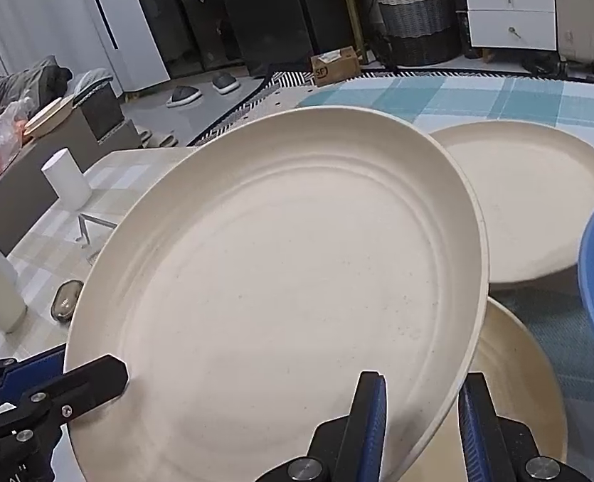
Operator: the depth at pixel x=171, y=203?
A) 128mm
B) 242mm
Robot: B
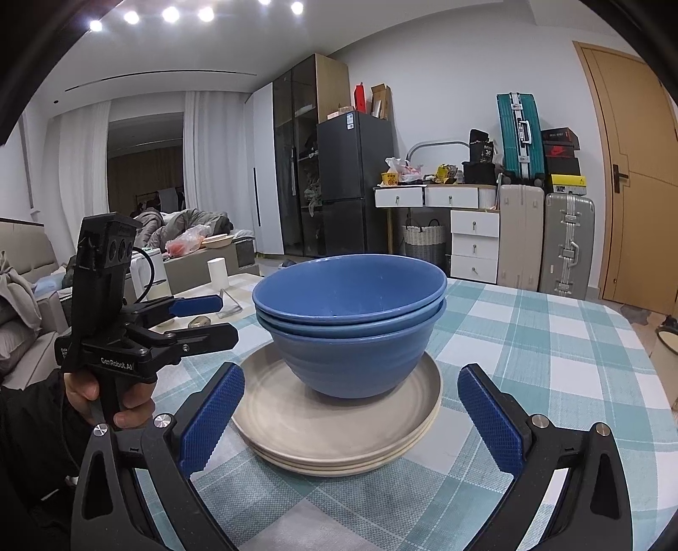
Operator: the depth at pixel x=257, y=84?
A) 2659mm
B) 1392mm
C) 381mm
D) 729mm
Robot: A
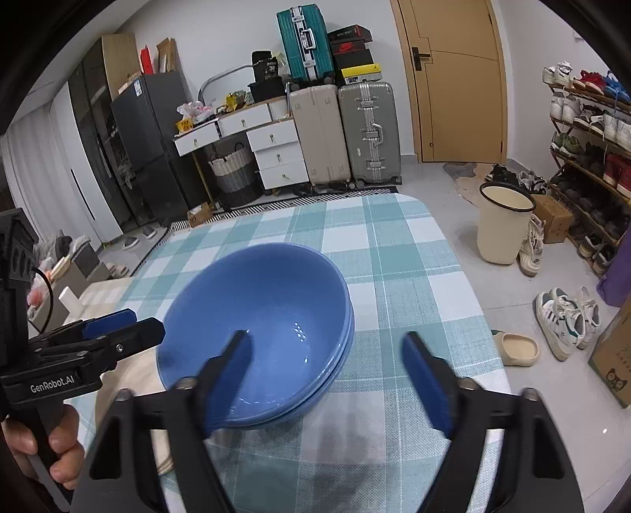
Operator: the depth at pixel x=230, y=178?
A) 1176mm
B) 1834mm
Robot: B
